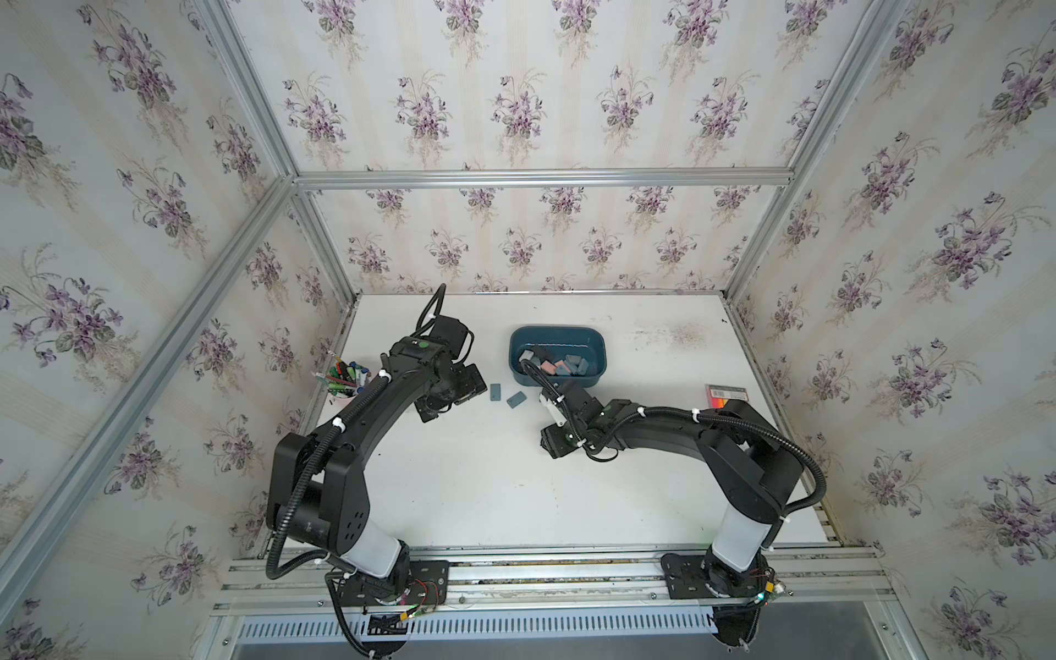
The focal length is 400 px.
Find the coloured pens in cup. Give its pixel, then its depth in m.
(340, 377), 0.898 m
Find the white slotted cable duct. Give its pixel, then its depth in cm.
(260, 630), 69.4 cm
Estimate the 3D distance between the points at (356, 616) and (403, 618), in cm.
8.7
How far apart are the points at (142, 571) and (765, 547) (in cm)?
91.8
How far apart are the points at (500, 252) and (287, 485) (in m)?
0.841
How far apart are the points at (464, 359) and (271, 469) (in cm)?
35.8
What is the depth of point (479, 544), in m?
0.787
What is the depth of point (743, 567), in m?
0.615
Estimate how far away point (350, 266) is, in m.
1.161
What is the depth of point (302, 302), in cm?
102.2
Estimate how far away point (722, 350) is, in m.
1.102
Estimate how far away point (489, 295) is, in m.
1.246
